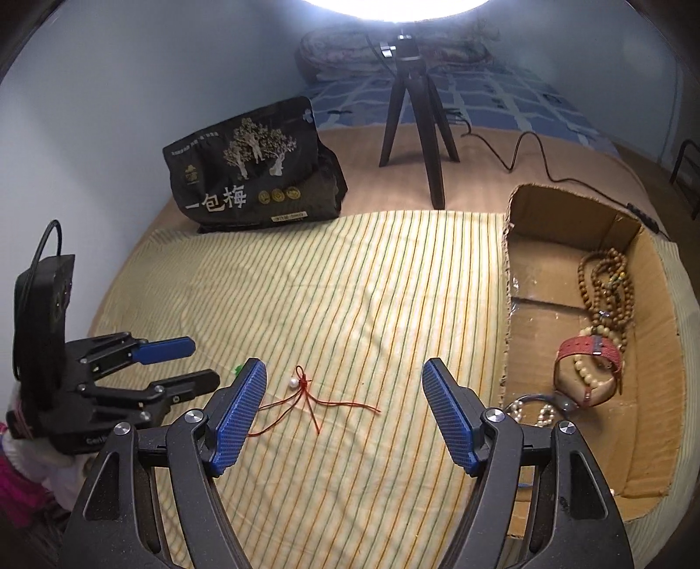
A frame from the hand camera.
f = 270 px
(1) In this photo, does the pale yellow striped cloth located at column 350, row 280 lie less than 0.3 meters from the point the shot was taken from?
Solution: yes
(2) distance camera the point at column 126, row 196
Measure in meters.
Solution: 0.388
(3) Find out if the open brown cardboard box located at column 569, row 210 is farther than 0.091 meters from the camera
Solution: yes
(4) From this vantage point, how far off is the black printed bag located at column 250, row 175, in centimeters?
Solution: 28.0
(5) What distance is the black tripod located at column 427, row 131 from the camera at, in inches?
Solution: 9.5
